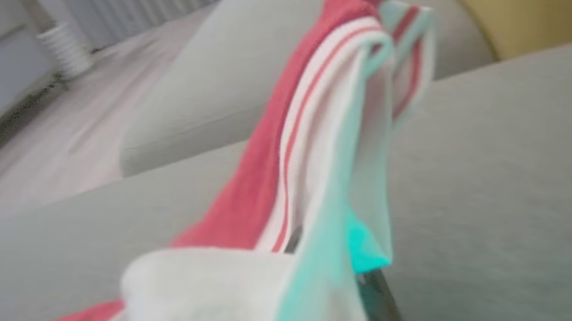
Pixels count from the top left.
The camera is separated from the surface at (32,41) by 113.8 inches.
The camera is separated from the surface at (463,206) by 7.3 inches.
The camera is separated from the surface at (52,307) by 10.3 inches.
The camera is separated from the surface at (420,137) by 9.9 inches.
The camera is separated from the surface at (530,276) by 5.7 inches.
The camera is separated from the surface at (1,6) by 125.0 inches.
